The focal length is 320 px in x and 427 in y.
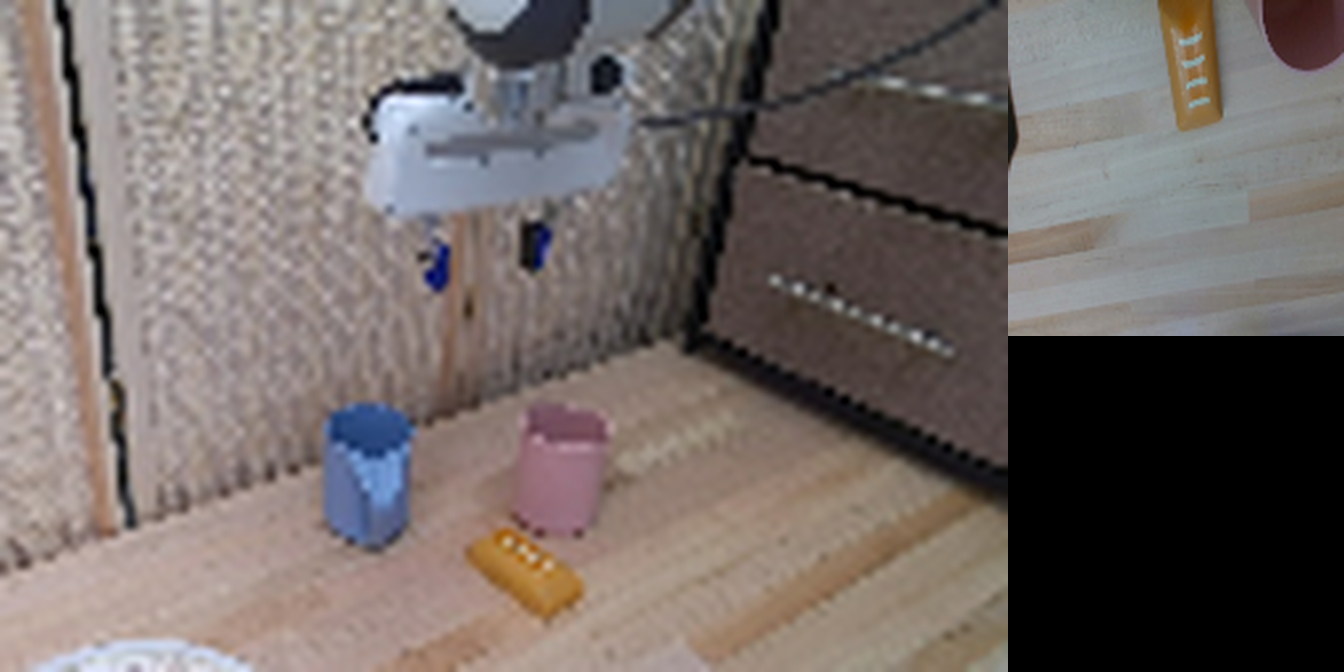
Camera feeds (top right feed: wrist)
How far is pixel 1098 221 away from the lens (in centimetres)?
39.1

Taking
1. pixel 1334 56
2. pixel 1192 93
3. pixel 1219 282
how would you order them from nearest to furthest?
1. pixel 1334 56
2. pixel 1192 93
3. pixel 1219 282

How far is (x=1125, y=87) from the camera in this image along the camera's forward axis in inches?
12.98

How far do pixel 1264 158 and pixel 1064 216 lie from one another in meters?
0.238

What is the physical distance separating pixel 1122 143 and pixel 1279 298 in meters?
0.264

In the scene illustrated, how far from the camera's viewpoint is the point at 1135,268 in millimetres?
419

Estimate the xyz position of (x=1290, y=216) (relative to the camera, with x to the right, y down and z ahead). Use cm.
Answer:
(13.6, 4.4, 39.1)

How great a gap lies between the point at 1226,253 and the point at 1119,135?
177mm

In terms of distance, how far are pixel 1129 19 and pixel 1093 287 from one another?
26.4cm

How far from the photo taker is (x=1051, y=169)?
0.364 meters

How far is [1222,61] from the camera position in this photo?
0.320 metres

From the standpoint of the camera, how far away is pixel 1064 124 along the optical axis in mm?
344

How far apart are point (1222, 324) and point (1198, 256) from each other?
0.099 metres

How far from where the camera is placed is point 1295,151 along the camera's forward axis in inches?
14.10

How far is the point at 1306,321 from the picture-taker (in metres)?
0.456

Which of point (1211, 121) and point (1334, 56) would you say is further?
point (1211, 121)

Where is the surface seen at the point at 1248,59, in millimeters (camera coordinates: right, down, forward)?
(70, -80, 320)

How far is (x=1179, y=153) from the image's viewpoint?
1.174ft

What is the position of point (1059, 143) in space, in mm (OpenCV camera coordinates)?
(-127, -19, 352)

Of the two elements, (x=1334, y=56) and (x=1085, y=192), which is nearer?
(x=1334, y=56)

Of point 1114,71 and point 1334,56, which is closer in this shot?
point 1334,56

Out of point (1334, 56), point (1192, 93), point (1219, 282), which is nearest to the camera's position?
point (1334, 56)
